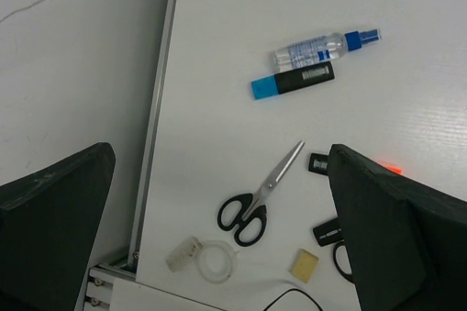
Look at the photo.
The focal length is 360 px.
If a printer prints this photo starting from its top edge, which of the blue cap near <263, 87> or the tan eraser gets printed first?
The blue cap
Scanning this photo from top to bottom, which do you reach first, the tan eraser or the blue cap near <263, 87>?
The blue cap
